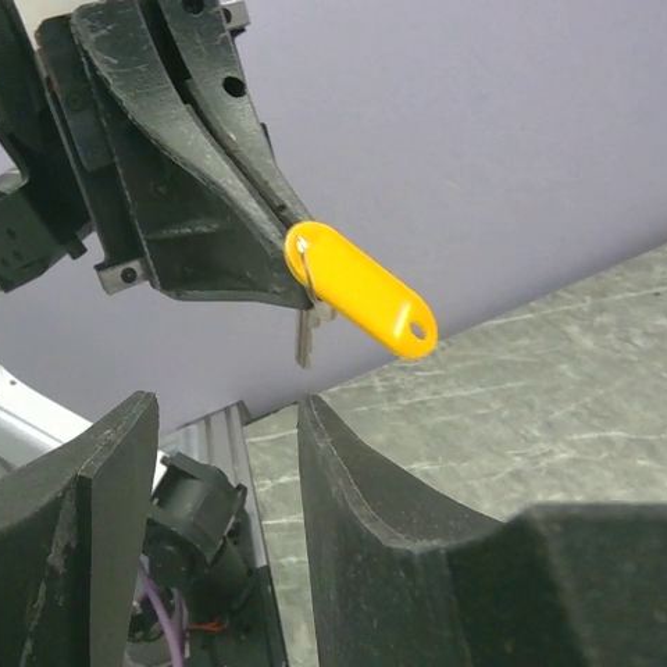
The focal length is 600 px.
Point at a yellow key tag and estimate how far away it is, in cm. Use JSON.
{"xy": [338, 271], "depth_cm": 15.6}
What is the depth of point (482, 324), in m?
0.755
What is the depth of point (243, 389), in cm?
81.8
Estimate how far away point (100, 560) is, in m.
0.092
